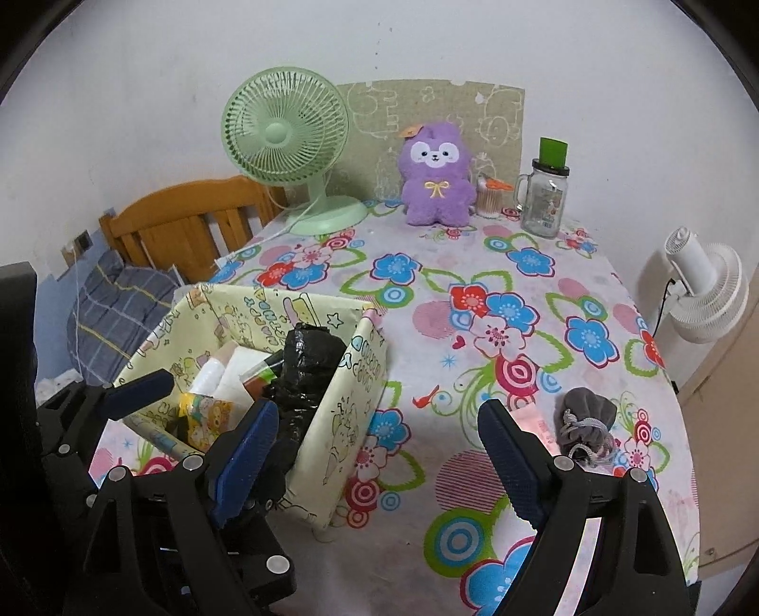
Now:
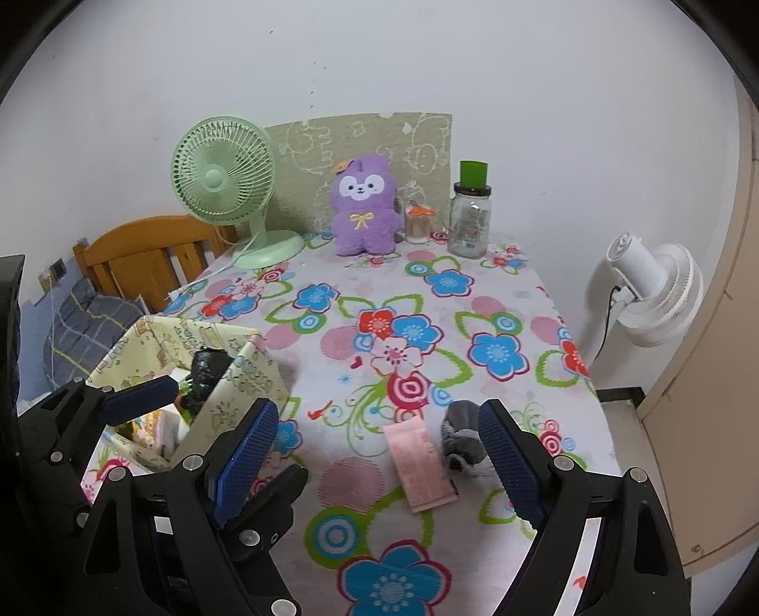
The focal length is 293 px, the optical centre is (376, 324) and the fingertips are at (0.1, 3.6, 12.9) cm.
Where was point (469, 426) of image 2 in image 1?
[591, 415]
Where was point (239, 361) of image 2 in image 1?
[357, 343]
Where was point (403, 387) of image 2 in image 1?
[512, 371]
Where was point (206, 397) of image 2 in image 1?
[311, 389]
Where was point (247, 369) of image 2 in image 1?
[365, 352]
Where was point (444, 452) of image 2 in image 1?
[562, 442]
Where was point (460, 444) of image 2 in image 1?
[585, 433]
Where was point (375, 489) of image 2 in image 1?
[497, 485]
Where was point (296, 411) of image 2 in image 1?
[398, 398]
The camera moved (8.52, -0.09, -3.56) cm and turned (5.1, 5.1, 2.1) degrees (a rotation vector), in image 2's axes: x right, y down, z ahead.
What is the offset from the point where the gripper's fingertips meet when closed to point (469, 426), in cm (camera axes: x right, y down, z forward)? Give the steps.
Same point in image 1: (591, 415)
Lens distortion: too large to triangulate
Depth by eye ≈ 22.9 cm
Right of the camera ≈ 7.9 cm
Down from the camera ≈ 8.7 cm
Offset = (right, down, depth) − fingertips = (7.9, 8.7, 22.9) − (0.1, 3.6, 12.9) = (7.8, 5.1, 10.0) cm
Between the fingers? no
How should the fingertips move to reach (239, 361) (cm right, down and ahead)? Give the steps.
Same point in image 1: (357, 343)
Lens distortion: too large to triangulate
Depth by eye ≈ 21.9 cm
Right of the camera ≈ -11.2 cm
Down from the camera ≈ 3.0 cm
Offset = (right, down, depth) − fingertips = (-11.2, 3.0, 21.9) − (0.1, 3.6, 12.9) = (-11.3, -0.6, 9.0) cm
Between the fingers? no
